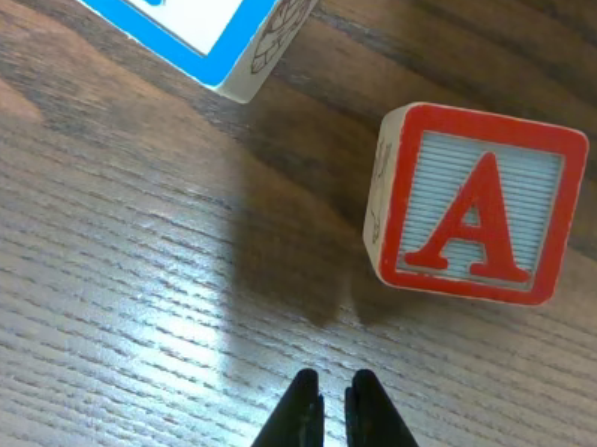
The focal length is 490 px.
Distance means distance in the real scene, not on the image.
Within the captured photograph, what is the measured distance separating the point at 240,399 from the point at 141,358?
2.5cm

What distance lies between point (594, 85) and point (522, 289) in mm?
52

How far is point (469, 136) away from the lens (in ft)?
0.236

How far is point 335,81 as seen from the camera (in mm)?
101

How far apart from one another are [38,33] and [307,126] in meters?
0.058

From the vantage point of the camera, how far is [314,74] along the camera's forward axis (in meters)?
0.101

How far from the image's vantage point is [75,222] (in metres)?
0.110

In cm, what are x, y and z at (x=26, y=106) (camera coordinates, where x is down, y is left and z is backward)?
(-2.5, 5.7, -10.6)

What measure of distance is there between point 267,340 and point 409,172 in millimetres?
57

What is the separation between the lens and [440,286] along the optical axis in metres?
0.076

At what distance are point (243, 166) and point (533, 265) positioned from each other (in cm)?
6.1

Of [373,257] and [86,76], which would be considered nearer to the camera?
[373,257]

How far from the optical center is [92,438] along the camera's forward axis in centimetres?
11.9

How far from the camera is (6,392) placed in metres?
0.118

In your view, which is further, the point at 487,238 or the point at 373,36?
the point at 373,36

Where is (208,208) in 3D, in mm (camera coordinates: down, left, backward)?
(-3, 19, -108)

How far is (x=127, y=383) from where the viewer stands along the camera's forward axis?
116 millimetres

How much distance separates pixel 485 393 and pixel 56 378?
101 mm

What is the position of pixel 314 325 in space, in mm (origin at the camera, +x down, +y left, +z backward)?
(23, -4, -111)

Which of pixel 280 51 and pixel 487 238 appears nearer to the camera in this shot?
pixel 487 238

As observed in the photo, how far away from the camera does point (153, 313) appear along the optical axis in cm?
11.3
